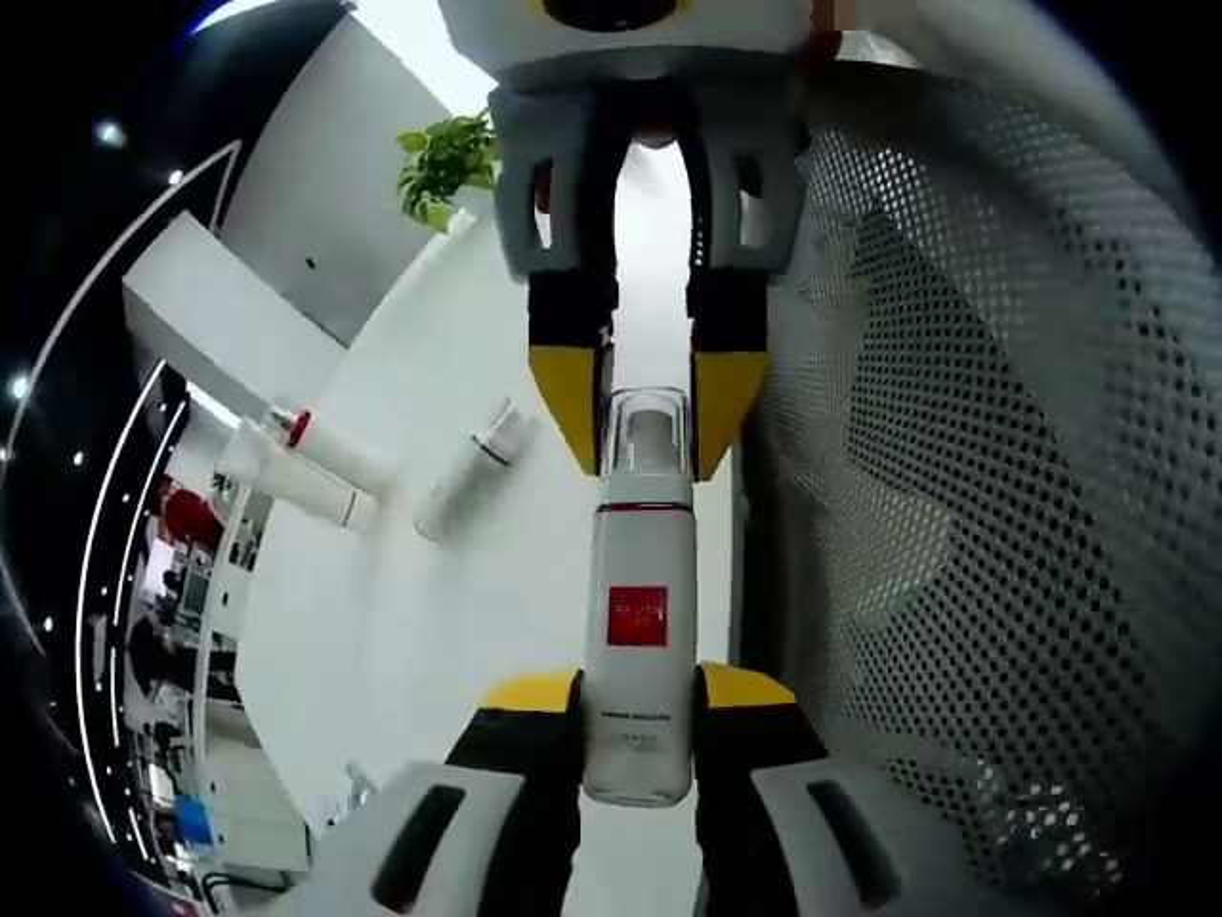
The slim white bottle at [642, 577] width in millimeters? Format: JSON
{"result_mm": 27}
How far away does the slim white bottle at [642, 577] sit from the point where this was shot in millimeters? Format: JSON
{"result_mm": 102}
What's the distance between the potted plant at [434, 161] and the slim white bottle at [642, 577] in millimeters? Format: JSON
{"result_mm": 1142}
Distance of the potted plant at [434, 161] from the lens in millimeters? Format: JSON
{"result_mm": 689}
